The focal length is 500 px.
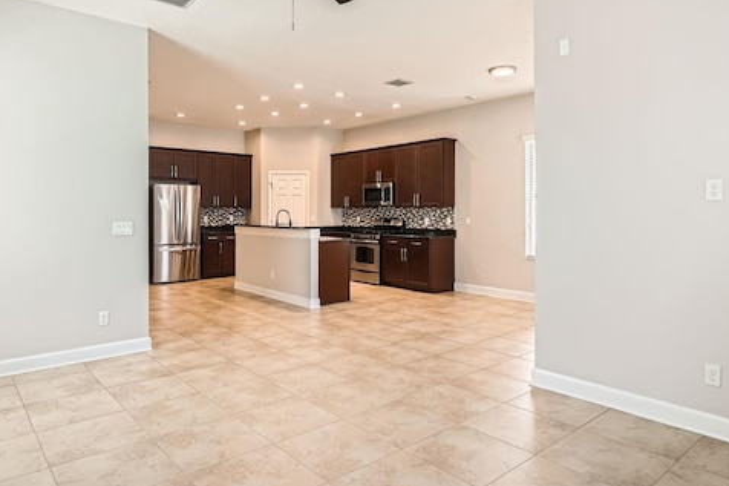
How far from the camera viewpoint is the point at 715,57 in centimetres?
285

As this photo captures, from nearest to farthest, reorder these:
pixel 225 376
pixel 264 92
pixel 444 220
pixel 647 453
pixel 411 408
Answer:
pixel 647 453, pixel 411 408, pixel 225 376, pixel 264 92, pixel 444 220

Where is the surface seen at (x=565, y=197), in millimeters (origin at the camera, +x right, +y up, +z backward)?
(1410, 329, -3545)

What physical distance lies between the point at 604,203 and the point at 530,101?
4.22 metres

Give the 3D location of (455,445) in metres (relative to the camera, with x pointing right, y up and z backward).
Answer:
(0.49, -1.09, -2.82)

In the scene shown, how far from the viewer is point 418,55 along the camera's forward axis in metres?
5.29

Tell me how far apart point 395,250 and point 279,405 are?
5.24 metres

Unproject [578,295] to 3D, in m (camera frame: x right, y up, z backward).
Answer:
(1.47, -0.35, -3.53)

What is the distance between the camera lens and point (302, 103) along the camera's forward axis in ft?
25.3

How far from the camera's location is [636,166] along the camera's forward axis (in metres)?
3.20

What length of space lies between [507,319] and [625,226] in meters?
2.92

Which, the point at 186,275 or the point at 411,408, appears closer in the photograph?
the point at 411,408

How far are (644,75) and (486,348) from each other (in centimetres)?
267

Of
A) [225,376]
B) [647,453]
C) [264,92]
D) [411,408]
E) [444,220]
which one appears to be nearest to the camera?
[647,453]

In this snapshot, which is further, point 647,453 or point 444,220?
point 444,220

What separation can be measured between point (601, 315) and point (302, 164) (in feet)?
24.4

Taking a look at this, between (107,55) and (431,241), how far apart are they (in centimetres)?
512

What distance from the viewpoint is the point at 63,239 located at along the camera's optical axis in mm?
4056

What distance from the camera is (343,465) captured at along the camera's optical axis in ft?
8.52

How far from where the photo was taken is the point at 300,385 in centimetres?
375

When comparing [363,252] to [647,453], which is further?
[363,252]

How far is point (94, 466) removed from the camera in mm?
2557

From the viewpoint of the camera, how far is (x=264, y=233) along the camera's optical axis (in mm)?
7460
